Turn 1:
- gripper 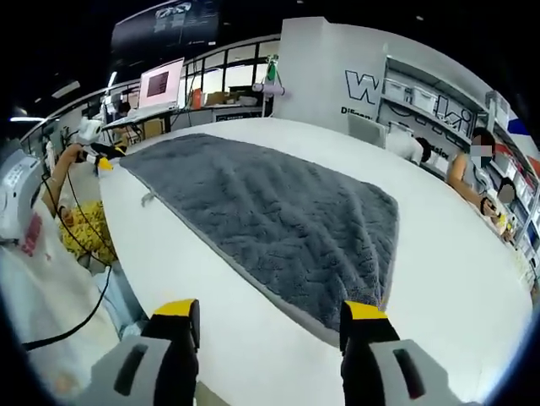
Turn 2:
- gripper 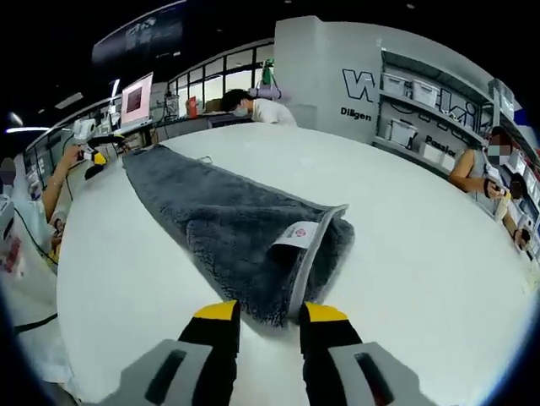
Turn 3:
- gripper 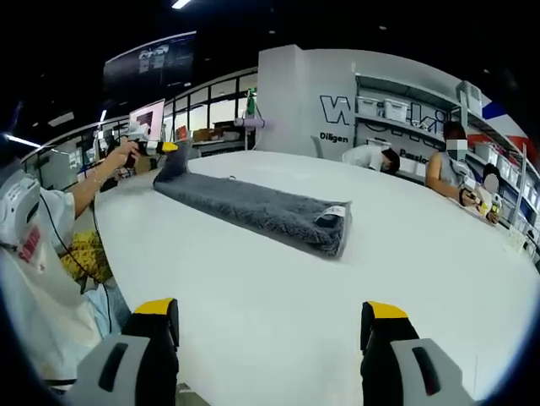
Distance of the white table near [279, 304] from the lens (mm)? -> 161
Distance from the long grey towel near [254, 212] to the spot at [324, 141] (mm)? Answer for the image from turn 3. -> 2704
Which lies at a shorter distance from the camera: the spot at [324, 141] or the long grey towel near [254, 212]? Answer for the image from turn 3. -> long grey towel near [254, 212]
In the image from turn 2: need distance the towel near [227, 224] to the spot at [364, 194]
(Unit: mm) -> 263
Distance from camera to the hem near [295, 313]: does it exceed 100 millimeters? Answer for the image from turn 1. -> yep
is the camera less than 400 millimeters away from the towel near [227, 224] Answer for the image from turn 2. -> yep
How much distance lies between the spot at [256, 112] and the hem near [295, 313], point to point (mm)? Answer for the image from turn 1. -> 2919
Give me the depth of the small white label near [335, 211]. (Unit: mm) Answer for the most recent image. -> 263
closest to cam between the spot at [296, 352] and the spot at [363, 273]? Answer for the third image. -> spot at [296, 352]
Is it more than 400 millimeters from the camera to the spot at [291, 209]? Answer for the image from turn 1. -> nope
